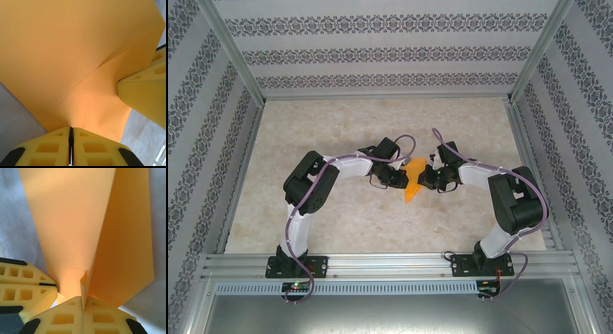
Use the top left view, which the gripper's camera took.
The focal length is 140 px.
(1) Give the depth of the paper @ (66, 52) relative to the camera.
Solution: about 0.085 meters
(2) In the hand cam, gripper up or down to aim squarely at the paper @ (66, 52)?
Solution: up
(3) The paper @ (66, 52) sideways from the fingers: how far?
Solution: 0.003 meters to the left
